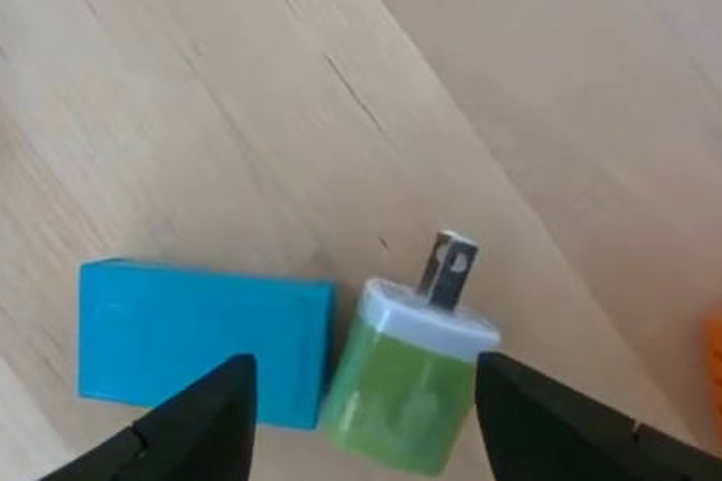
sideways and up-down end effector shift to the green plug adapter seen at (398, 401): 0.2 in to the right, then 0.3 in down
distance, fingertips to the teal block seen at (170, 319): 2.1 in
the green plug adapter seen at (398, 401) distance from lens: 4.6 in
